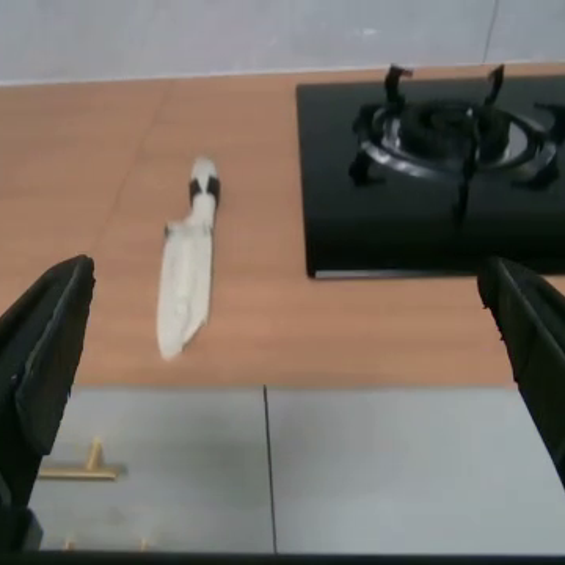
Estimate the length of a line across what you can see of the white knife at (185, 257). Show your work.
Real span ≈ 4.3 cm
Opposite edges: (164, 256), (211, 260)
Apparent span = √((211 − 164)² + (260 − 256)²) = 47 px
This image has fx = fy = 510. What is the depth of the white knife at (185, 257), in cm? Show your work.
Depth = focal length × real span / apparent span = 510 × 4.3 / 47 = 46.7 cm
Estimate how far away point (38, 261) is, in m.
0.492
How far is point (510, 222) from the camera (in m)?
0.480
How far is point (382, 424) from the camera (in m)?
0.398
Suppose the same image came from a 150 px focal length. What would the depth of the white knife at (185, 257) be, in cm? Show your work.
Depth = focal length × real span / apparent span = 150 × 4.3 / 47 = 13.7 cm
